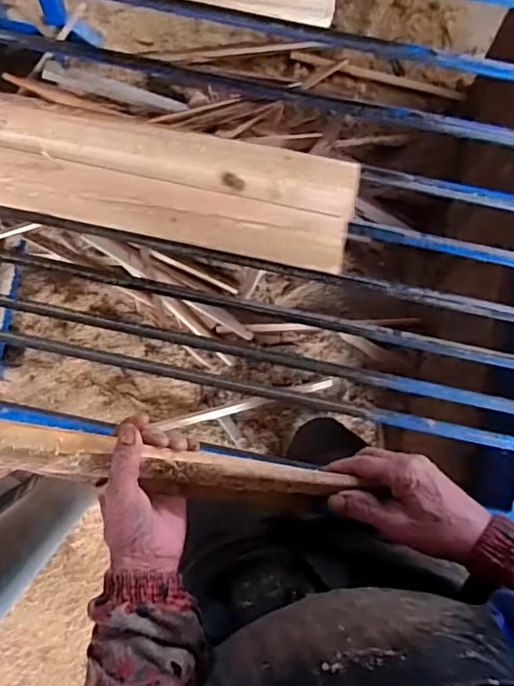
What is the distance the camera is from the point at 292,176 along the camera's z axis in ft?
1.74

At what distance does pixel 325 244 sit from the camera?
0.53 meters

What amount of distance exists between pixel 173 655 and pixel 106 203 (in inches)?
15.58

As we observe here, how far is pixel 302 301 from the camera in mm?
1451

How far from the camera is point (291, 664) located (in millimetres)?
332

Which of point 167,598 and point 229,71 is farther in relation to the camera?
point 229,71

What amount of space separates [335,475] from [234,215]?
258mm

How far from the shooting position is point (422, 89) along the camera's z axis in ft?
5.05

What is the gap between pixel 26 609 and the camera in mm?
1298

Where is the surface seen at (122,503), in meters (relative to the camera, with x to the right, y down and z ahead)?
(-0.114, 0.134, 0.434)

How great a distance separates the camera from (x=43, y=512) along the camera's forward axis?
2.674 feet

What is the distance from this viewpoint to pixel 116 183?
504 millimetres

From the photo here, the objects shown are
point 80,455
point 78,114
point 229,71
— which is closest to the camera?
point 80,455

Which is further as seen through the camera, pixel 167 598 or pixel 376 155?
pixel 376 155

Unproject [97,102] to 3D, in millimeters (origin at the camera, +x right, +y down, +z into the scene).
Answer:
(-396, -586, 1287)

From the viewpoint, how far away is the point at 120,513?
433mm

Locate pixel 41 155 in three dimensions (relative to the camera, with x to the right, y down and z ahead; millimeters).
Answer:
(-208, -179, 495)

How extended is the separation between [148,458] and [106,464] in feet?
0.12

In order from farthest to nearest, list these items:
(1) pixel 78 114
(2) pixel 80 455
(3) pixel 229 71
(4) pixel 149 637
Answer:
(3) pixel 229 71 > (1) pixel 78 114 > (2) pixel 80 455 > (4) pixel 149 637

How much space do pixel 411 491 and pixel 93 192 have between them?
38.7cm

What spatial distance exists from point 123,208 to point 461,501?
38.8 centimetres

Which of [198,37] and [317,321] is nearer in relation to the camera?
[317,321]

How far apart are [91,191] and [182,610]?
0.38 metres
